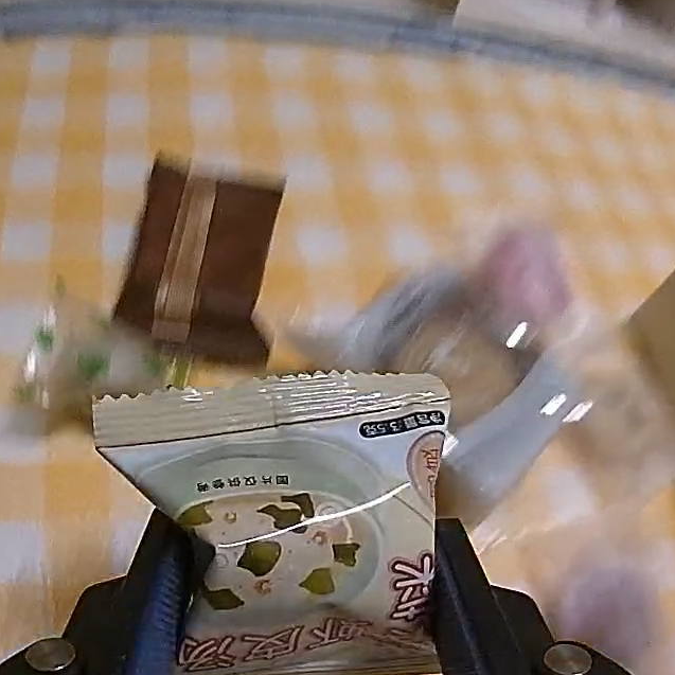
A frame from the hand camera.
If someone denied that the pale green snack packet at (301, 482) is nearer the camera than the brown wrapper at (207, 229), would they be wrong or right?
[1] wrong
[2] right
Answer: 1
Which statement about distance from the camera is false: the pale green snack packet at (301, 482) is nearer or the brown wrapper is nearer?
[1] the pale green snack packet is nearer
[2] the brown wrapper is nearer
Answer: 2
